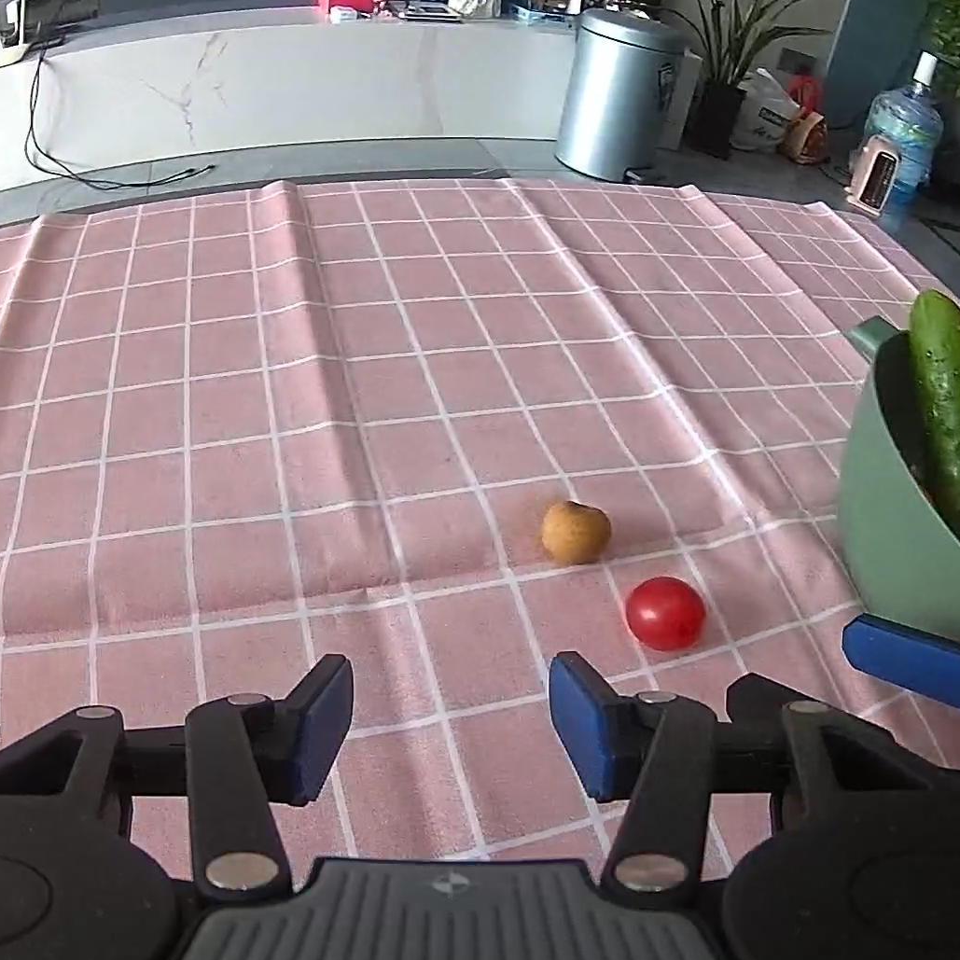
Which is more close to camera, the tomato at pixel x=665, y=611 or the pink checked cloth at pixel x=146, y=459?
Should be the tomato.

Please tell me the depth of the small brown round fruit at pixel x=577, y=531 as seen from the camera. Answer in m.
About 0.256 m.

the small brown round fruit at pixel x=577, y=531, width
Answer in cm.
The small brown round fruit at pixel x=577, y=531: about 2.6 cm.

